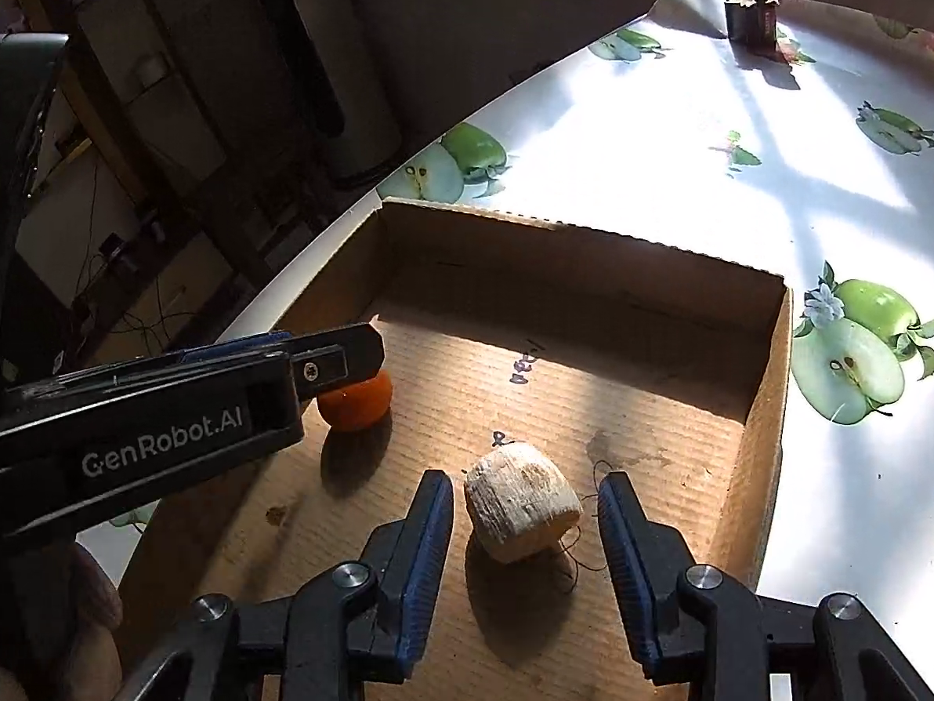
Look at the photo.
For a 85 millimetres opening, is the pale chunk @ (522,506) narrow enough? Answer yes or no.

yes

